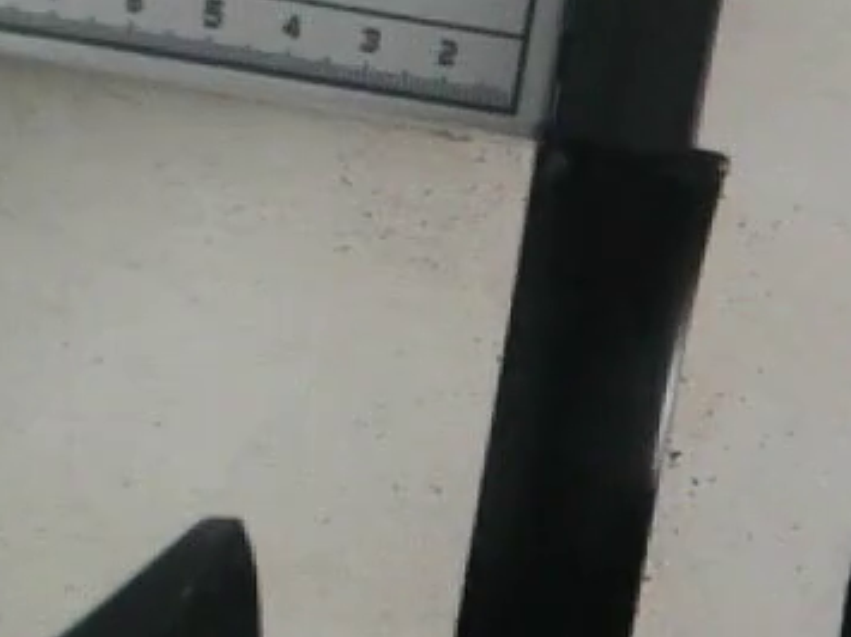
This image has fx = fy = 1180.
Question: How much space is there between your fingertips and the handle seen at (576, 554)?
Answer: roughly 0.8 in

